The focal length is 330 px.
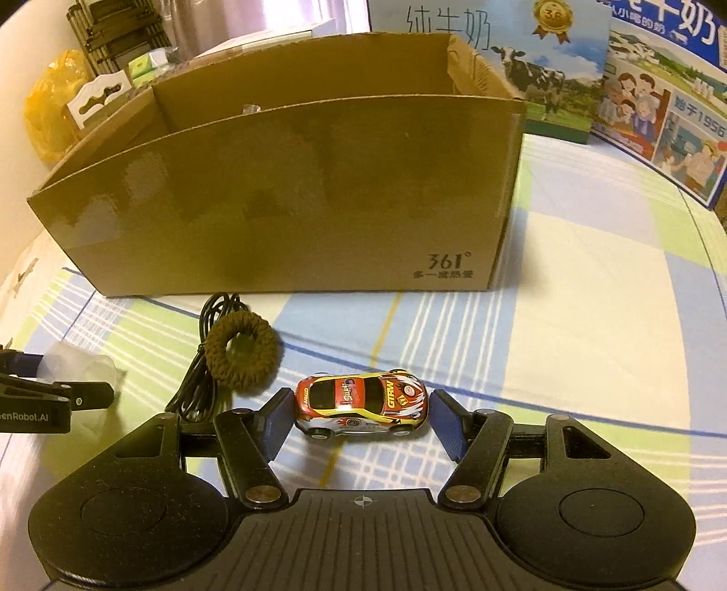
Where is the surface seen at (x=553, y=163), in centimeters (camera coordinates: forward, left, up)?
(29.7, -20.3, 16.1)

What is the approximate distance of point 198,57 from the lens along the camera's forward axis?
12.31 inches

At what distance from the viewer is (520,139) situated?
0.404ft

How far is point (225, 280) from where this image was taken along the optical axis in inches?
8.55

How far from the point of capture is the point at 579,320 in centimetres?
19.0

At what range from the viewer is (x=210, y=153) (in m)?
0.135

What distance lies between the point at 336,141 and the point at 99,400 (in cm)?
21.1

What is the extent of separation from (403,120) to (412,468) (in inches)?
6.21

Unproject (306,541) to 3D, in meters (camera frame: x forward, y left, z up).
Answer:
(0.046, 0.009, -0.037)

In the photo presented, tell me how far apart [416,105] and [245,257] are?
13.2 centimetres

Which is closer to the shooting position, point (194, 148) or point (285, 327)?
point (194, 148)

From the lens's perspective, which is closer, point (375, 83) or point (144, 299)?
point (144, 299)

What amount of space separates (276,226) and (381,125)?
80mm

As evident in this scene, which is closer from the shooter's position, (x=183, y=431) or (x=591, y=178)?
(x=183, y=431)

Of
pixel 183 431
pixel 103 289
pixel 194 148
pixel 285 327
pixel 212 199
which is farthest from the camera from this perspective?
pixel 103 289

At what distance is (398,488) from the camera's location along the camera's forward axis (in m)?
0.150

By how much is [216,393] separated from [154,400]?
0.190 feet

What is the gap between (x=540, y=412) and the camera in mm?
162

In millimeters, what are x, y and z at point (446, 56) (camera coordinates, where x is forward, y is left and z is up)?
(243, -78, 240)

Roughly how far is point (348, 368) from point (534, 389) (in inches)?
4.19

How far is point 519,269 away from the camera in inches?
8.64

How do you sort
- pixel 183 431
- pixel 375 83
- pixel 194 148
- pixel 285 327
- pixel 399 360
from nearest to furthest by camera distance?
pixel 183 431
pixel 194 148
pixel 399 360
pixel 285 327
pixel 375 83

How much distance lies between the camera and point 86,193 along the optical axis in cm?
14.9
